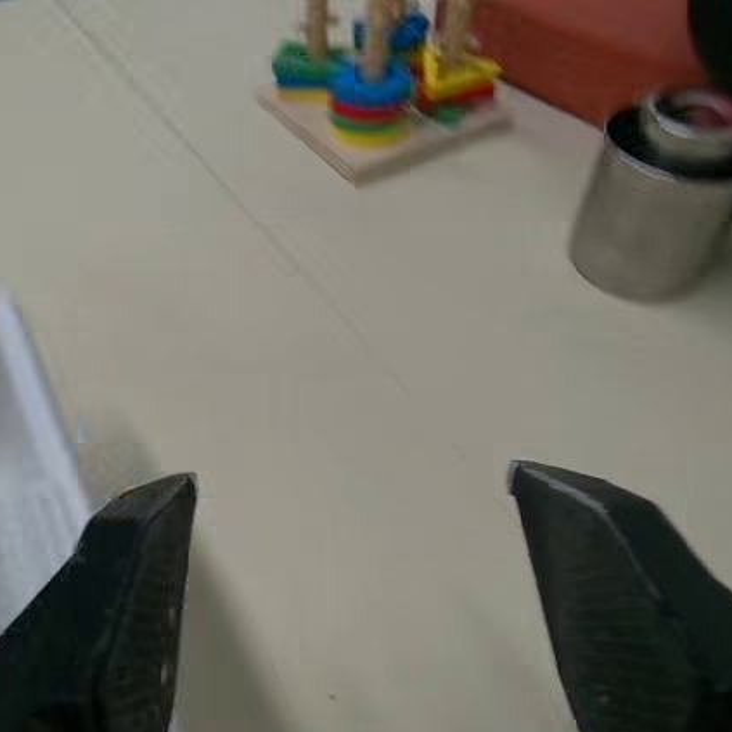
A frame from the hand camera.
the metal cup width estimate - 7.1 centimeters.
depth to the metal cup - 30.9 centimeters.
